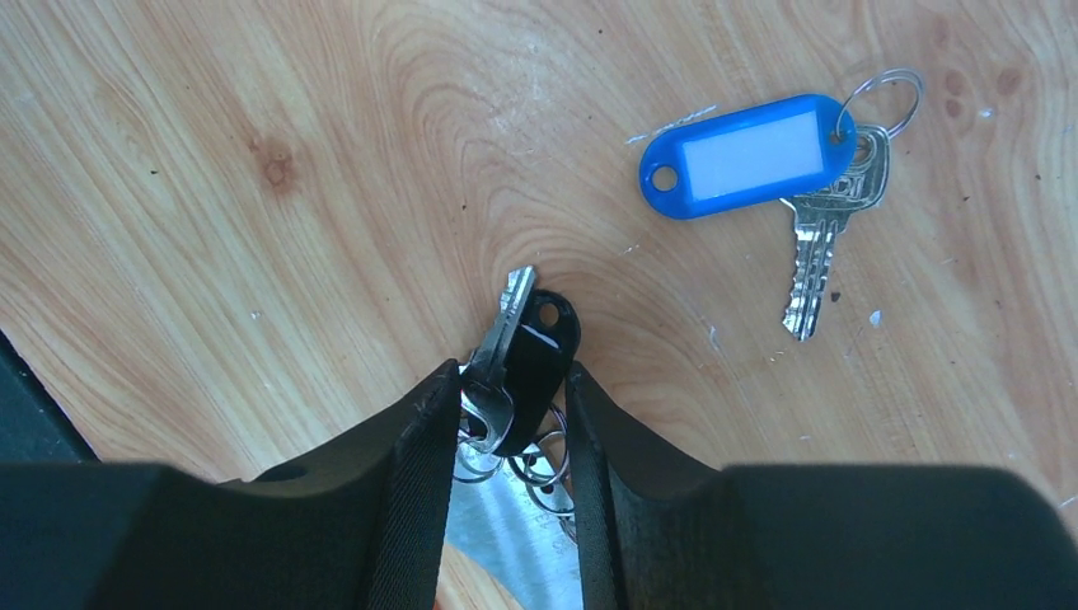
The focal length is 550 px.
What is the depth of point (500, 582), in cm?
17.5
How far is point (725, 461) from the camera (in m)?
0.15
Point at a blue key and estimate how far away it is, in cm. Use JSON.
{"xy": [758, 155], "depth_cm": 12.6}
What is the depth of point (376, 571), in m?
0.07
